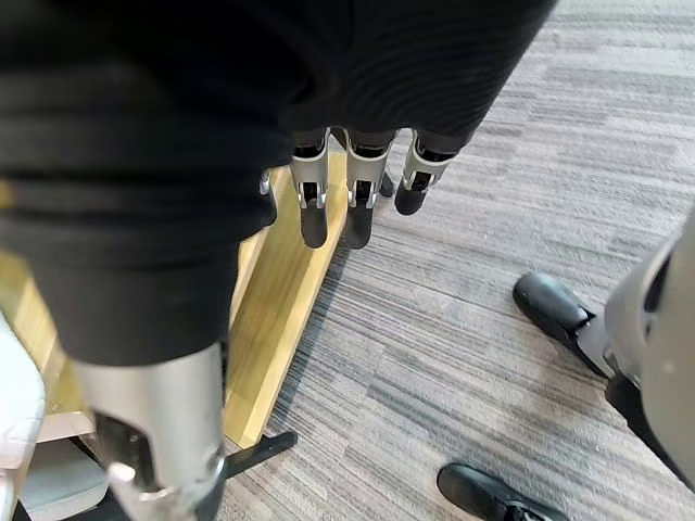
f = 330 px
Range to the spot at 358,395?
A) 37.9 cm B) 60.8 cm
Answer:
B
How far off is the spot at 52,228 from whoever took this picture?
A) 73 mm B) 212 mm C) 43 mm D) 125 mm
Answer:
C
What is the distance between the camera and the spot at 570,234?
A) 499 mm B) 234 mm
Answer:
A
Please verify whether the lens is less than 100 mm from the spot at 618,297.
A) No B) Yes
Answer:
A
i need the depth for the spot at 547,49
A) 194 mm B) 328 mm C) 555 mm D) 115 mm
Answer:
C
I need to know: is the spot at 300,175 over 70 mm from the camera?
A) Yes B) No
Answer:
A
